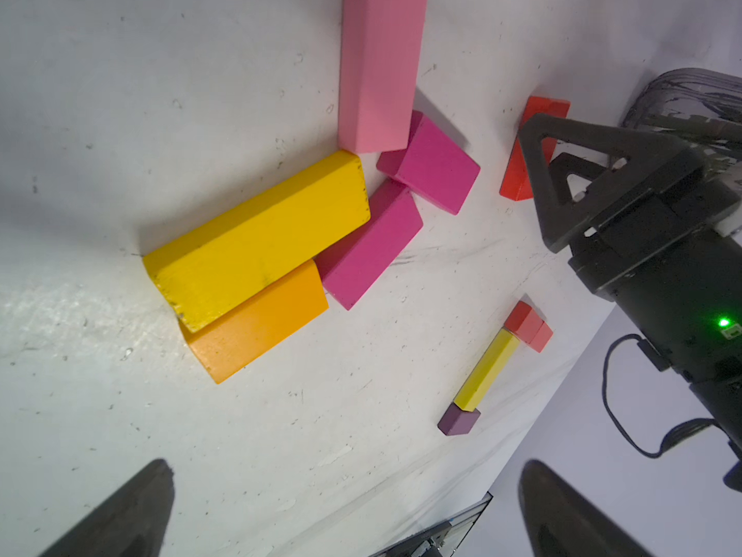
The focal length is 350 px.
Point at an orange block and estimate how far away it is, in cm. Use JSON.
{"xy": [287, 304], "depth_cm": 15.4}
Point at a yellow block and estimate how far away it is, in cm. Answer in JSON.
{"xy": [208, 270], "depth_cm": 12.5}
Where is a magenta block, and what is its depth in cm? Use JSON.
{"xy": [432, 166], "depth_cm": 16.9}
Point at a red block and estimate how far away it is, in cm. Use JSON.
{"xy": [514, 190], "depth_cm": 23.0}
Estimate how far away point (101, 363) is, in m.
0.132
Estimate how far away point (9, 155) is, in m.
0.093
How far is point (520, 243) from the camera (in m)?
0.295
